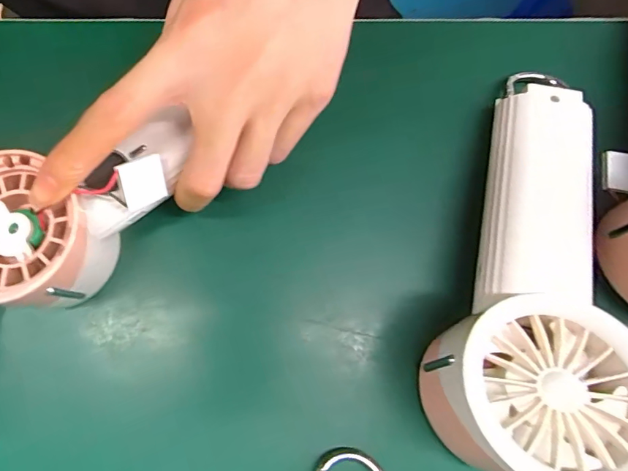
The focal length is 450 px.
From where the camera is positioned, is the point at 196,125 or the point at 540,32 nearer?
the point at 196,125

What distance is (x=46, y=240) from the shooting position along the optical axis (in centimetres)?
17.0

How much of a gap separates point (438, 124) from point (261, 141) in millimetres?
161

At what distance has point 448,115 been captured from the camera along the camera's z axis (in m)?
0.30

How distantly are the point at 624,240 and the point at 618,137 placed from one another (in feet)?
0.19

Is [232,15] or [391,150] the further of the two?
[391,150]

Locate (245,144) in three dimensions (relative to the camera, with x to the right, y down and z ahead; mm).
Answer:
(-30, -38, 182)

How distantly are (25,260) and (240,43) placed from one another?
123 millimetres

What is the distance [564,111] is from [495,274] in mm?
92

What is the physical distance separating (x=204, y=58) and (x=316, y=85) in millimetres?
52

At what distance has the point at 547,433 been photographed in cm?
17.6

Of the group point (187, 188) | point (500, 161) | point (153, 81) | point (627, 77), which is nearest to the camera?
point (153, 81)

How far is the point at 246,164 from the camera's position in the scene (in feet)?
0.61

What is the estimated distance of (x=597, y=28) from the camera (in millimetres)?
280

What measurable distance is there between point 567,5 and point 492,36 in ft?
2.34

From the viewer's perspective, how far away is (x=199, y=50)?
0.507 ft

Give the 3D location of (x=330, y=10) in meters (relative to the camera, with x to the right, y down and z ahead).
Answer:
(0.007, -0.095, 0.183)

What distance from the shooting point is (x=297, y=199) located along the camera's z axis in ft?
1.29

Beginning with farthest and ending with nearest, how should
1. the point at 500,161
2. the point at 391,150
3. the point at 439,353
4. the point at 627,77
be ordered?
the point at 391,150 > the point at 627,77 > the point at 500,161 > the point at 439,353

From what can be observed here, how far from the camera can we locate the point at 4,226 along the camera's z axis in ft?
0.55

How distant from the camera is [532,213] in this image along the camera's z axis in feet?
0.65

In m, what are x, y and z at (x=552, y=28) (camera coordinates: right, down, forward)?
(0.135, -0.121, 0.276)

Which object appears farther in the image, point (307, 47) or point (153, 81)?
point (307, 47)
